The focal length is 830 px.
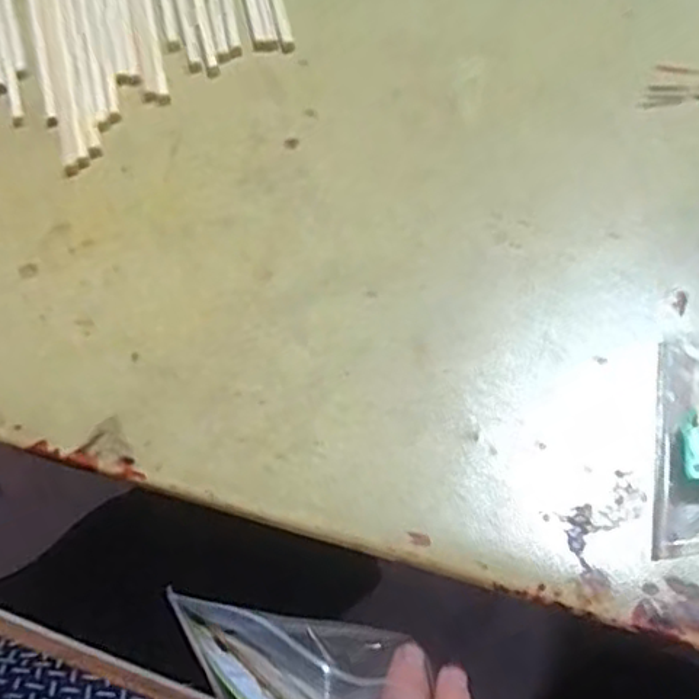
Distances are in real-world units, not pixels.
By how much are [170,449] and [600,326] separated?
166 millimetres

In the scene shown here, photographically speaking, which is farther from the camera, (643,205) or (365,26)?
(365,26)

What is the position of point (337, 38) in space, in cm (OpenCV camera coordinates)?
(-0.2, -12.6, 38.5)

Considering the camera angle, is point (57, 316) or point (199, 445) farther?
point (57, 316)

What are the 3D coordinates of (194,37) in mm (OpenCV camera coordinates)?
(-61, -125, 388)

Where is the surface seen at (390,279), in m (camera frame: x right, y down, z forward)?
(0.017, -0.024, 0.331)

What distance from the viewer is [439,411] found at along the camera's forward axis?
0.992 feet

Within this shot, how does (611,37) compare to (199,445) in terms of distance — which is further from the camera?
(611,37)

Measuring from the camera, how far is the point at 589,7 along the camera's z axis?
14.63 inches

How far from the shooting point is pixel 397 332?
1.057ft

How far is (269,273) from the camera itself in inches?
13.34

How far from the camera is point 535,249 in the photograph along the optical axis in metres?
0.33

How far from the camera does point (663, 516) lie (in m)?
0.27

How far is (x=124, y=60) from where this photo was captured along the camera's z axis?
1.257 ft

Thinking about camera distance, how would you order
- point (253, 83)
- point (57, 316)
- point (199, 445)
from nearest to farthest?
point (199, 445)
point (57, 316)
point (253, 83)

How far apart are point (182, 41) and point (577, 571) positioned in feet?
0.89

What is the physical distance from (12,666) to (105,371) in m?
0.21

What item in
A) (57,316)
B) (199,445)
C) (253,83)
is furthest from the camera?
(253,83)

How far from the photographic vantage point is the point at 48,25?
15.64 inches

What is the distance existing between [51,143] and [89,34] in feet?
0.17

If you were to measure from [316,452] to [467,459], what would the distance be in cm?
5.5

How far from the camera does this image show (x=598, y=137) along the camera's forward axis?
345 millimetres

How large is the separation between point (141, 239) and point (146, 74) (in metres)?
0.07
